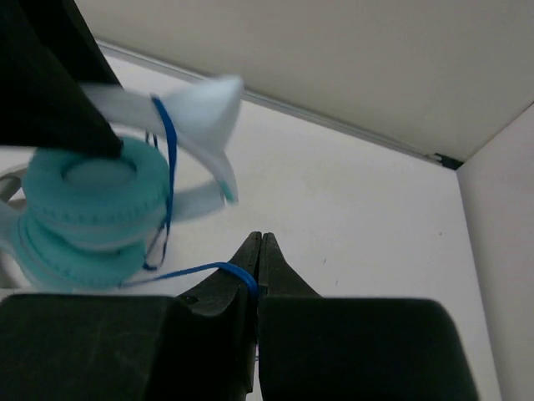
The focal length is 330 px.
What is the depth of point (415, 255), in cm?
56.9
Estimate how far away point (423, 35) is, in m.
0.54
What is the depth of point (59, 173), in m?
0.19
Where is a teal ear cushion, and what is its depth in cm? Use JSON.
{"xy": [115, 213], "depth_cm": 18.7}
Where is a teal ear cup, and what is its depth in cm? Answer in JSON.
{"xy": [86, 223], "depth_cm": 18.4}
